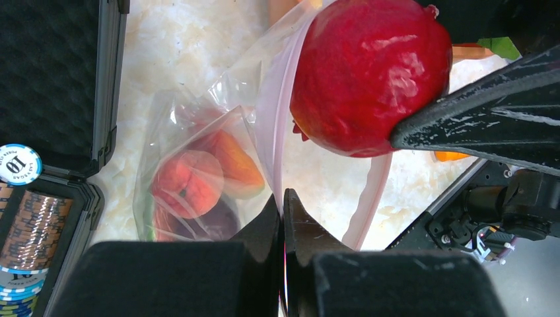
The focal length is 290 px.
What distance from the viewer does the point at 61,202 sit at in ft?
0.899

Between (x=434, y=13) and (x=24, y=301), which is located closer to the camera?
(x=434, y=13)

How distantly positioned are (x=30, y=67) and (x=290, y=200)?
275 millimetres

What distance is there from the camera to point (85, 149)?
29.1 cm

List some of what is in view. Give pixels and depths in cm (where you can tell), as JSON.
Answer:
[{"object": "pink zipper strip", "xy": [269, 132]}, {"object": "bag", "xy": [198, 132], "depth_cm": 36.2}]

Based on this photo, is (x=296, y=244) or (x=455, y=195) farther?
(x=455, y=195)

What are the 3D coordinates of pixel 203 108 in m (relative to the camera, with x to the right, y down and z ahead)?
(-0.108, -0.066, 0.378)

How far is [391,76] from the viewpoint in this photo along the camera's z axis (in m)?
0.111

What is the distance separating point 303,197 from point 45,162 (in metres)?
0.296

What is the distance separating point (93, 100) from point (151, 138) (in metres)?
0.098

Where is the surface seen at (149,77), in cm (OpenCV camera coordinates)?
(-17.4, -10.5, 36.6)

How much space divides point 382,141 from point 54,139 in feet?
1.040

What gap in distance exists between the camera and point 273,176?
0.406 feet

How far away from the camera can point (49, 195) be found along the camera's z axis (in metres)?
0.272

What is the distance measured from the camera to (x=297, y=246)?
0.079 meters

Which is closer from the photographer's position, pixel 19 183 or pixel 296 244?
pixel 296 244

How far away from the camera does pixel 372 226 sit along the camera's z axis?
42.9 centimetres

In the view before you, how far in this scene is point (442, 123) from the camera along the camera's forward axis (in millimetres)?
109
